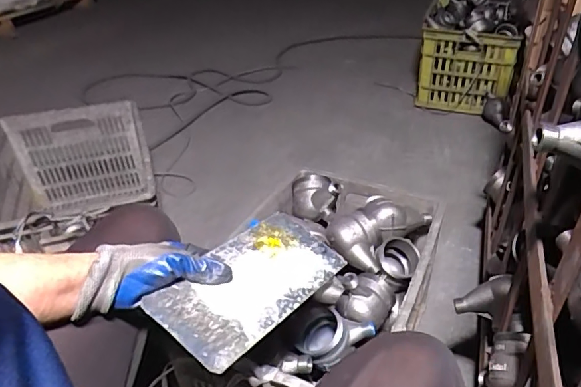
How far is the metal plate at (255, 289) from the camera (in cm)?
55.5
